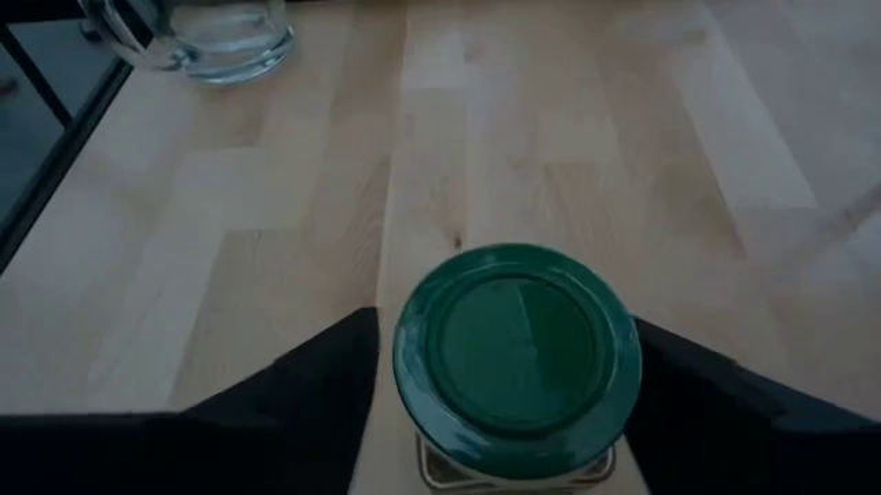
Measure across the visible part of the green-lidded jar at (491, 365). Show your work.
Real size ≈ 4.3 cm
Opposite edges: (396, 375), (639, 350)
Size in the image = √((639 - 396)² + (375 - 350)²) = 244 px
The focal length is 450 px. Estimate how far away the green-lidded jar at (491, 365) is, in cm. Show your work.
Distance from the camera = focal length × real size / size in the image = 450 × 4.3 / 244 = 7.9 cm
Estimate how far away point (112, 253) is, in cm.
24.0
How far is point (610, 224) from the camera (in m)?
0.22
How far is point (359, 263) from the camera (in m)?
0.22
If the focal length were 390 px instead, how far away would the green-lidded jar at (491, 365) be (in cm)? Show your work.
Distance from the camera = focal length × real size / size in the image = 390 × 4.3 / 244 = 6.9 cm
